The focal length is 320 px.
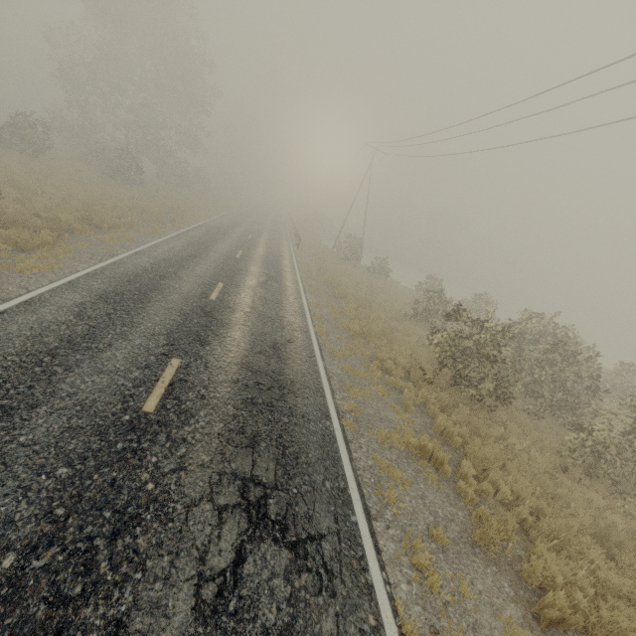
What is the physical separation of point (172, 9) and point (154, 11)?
1958mm

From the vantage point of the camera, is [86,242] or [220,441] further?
[86,242]

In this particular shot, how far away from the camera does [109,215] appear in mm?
15906

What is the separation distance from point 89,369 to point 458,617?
6895 millimetres

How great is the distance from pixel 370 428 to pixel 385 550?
115 inches

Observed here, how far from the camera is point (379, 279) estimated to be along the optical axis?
28.0 meters

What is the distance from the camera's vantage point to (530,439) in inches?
365

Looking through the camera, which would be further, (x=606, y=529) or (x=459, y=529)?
(x=606, y=529)

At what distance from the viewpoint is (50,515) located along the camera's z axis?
346 centimetres

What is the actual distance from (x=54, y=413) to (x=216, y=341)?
385 cm

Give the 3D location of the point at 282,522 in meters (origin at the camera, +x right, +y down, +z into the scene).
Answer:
(-0.49, 2.82, 4.39)

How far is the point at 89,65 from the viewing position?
2945cm

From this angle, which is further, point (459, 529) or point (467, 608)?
point (459, 529)

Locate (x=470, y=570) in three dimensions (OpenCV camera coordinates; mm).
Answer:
(2408, 3992, 5020)

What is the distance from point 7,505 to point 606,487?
42.2 feet

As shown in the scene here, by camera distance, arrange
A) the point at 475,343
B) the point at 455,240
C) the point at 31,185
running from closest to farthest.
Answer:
1. the point at 475,343
2. the point at 31,185
3. the point at 455,240

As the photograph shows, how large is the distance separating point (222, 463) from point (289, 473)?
1107 millimetres

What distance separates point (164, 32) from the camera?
107 feet

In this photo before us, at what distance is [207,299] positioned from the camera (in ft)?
34.3

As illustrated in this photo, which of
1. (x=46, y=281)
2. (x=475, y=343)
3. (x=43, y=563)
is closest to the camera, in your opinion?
(x=43, y=563)
